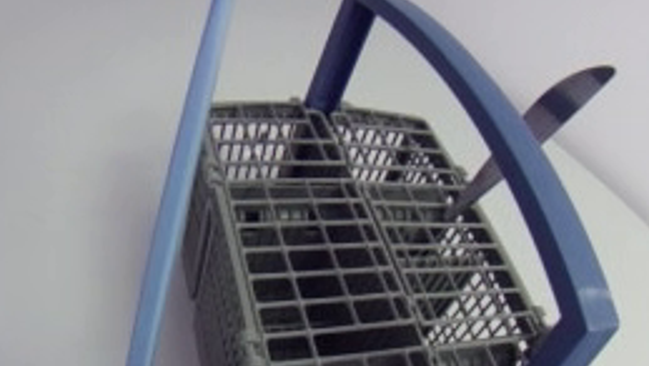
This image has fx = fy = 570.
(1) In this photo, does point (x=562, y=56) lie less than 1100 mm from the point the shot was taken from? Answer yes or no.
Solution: Yes.
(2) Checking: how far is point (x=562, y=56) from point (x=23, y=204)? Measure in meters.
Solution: ~0.603 m.
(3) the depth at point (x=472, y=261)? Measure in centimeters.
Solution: ~28.2 cm.
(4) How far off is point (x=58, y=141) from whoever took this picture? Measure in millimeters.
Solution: ~429 mm.
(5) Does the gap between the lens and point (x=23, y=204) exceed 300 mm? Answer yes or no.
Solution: Yes.
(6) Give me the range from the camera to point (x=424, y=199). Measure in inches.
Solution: ~12.3 in.
